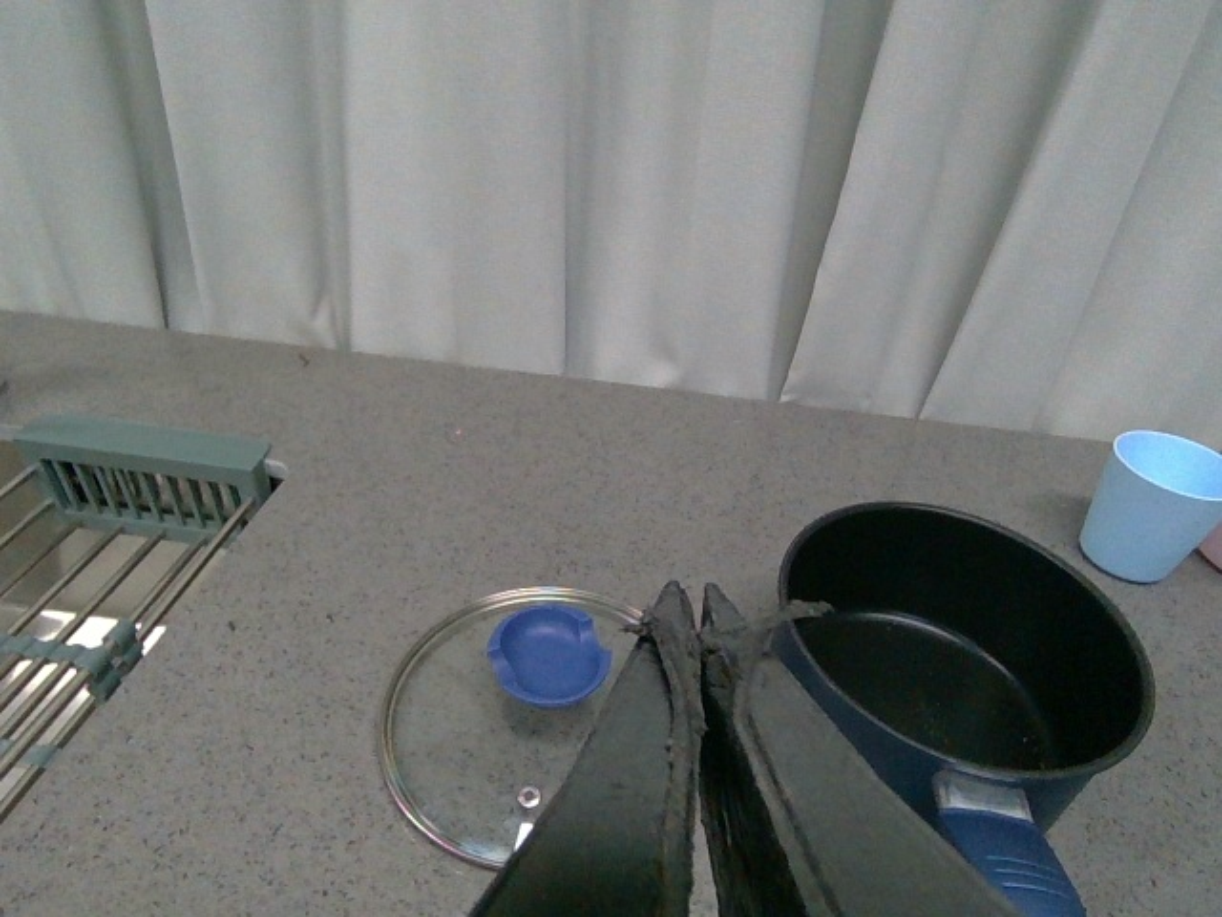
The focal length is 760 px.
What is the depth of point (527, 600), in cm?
45.9
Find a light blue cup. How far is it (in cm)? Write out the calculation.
Position in the image: (1156, 505)
Opposite edges: (1130, 580), (1183, 438)
Size in pixels = √((1183 − 1130)² + (580 − 438)²) = 152 px
True size ≈ 10.3 cm
Distance from the camera = focal length × true size / size in pixels = 760 × 10.3 / 152 = 51.5 cm
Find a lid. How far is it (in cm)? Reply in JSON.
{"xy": [464, 746], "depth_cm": 38.0}
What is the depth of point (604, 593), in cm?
47.8
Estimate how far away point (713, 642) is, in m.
0.086
